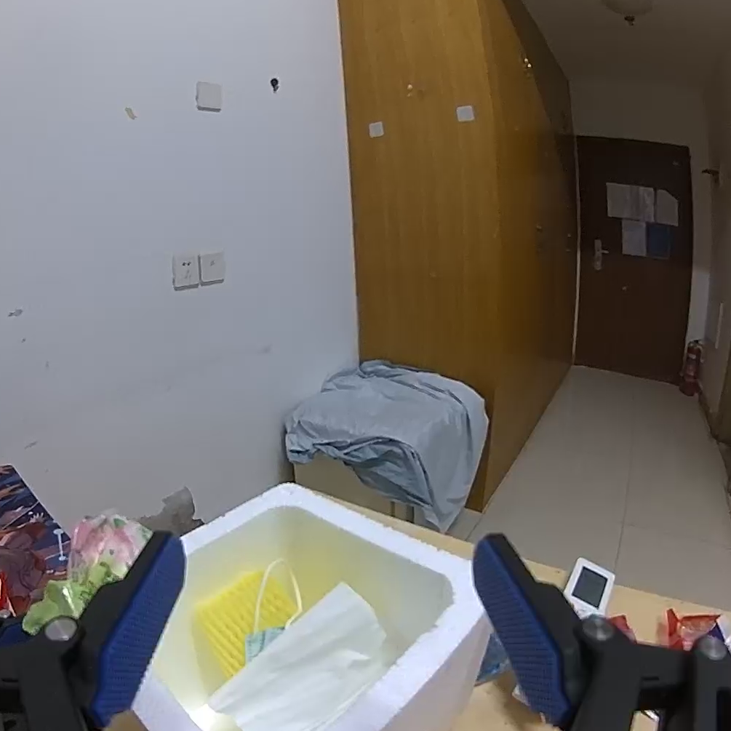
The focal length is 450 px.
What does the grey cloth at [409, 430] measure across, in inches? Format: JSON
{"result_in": 24.8}

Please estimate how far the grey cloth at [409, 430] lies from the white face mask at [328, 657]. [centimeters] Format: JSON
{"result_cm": 111.4}

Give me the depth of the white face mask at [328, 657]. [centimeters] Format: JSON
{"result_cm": 24.2}

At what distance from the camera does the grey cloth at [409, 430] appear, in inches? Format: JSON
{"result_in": 52.1}

